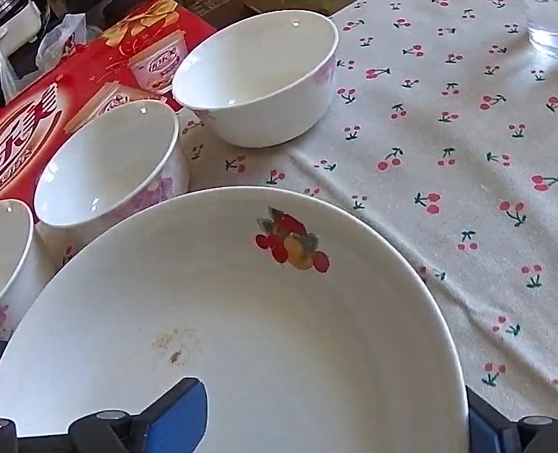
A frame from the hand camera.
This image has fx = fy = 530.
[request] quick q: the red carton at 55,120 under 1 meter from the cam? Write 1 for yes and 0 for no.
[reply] 1
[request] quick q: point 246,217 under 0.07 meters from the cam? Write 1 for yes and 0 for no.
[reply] 0
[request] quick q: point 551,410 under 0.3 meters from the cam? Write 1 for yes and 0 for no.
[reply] 1
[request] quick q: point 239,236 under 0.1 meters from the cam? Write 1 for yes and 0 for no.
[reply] 0
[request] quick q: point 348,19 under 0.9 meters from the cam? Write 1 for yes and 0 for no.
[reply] 1
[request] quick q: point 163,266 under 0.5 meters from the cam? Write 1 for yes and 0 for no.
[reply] 1
